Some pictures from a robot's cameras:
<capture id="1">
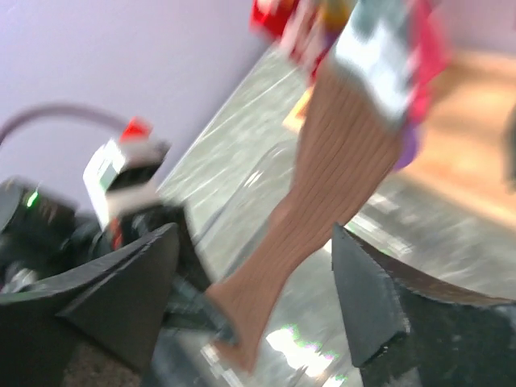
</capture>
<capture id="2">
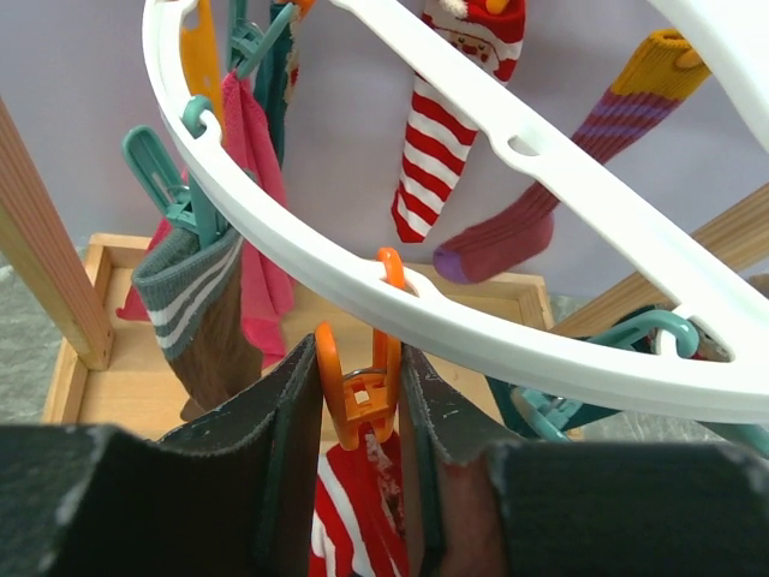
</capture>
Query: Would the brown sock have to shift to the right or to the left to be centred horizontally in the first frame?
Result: Left.
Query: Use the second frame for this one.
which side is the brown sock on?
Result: Left.
